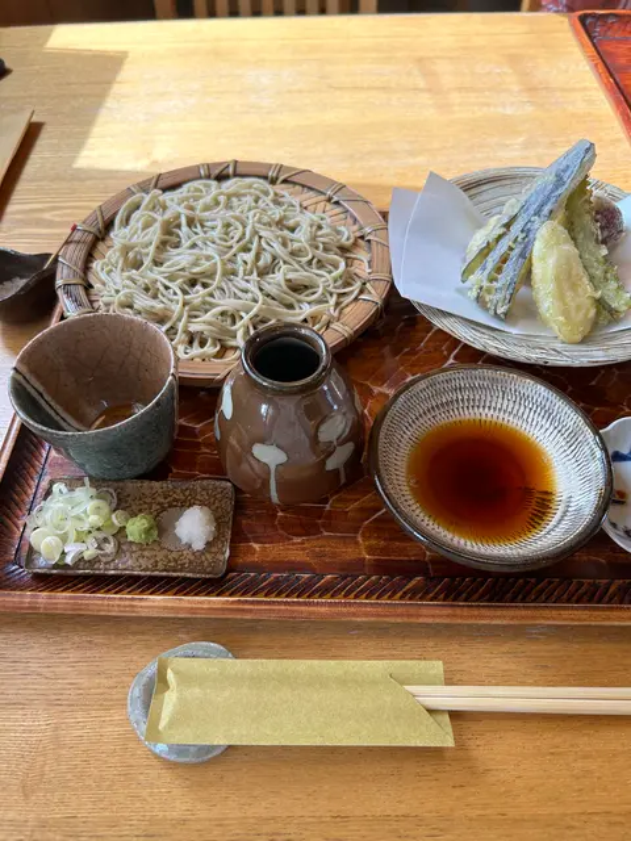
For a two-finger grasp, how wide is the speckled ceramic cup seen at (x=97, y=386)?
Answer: That'd be about 7.9 cm.
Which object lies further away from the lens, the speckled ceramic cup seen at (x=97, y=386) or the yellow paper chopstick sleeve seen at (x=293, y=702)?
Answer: The speckled ceramic cup.
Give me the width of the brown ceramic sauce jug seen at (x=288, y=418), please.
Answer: Best guess: 7.0 cm.
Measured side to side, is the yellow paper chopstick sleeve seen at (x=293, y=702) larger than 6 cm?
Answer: Nope.
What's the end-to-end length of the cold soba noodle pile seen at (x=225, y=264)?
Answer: It's 16.4 cm long.
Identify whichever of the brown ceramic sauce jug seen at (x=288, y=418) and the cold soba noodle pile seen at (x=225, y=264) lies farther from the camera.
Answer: Looks like the cold soba noodle pile.
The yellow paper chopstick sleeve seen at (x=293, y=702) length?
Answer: It measures roughly 12.8 cm.
